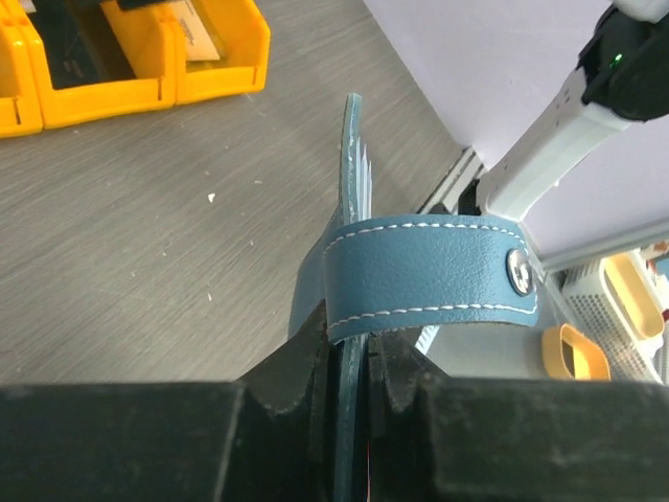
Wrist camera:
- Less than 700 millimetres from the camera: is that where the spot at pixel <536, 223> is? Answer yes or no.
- No.
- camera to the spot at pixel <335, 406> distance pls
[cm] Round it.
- 9 centimetres.
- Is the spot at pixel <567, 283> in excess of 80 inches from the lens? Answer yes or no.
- No.
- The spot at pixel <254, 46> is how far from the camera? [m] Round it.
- 0.50 metres.
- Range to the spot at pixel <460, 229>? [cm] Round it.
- 8 centimetres.
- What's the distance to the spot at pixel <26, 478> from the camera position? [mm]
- 31 millimetres.
